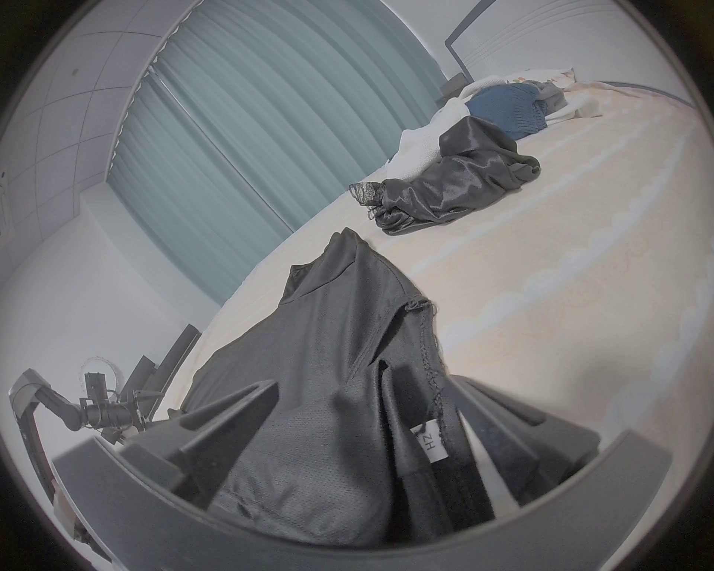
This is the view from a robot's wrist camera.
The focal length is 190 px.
Looking at pixel (504, 164) and pixel (425, 412), the camera sits closer to pixel (425, 412).
Between pixel (211, 159) and pixel (507, 137), the lens is nearest to pixel (507, 137).
Depth comparison of pixel (374, 187) and pixel (244, 313): the farther is pixel (244, 313).
As the crow flies, pixel (507, 137) to pixel (374, 187) is 0.177 m.
